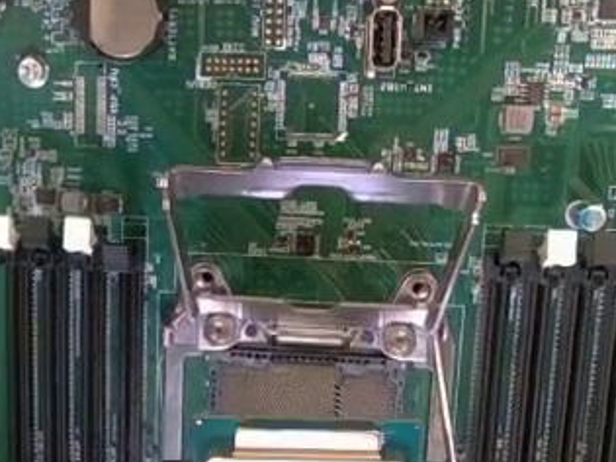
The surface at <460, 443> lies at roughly 20 centimetres from the camera.
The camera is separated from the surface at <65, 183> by 20 centimetres.
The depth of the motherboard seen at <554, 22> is 19 centimetres.
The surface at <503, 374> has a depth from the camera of 20 centimetres.
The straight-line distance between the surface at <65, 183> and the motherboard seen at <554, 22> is 13 centimetres.
